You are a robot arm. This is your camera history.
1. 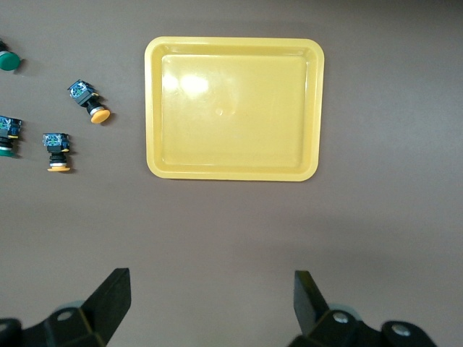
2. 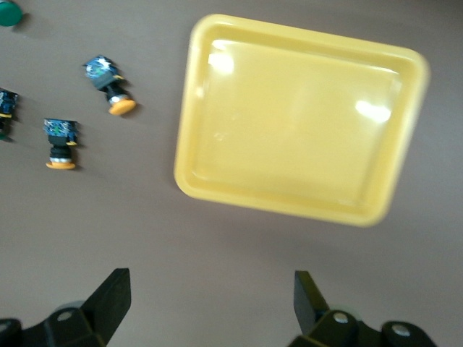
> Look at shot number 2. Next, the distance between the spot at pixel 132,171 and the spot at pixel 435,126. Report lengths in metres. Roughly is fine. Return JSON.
{"answer_m": 0.49}
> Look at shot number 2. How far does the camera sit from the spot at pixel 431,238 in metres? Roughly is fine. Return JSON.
{"answer_m": 0.47}
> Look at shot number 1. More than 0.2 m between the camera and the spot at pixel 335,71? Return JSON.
{"answer": true}
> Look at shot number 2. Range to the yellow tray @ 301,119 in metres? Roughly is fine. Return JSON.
{"answer_m": 0.43}
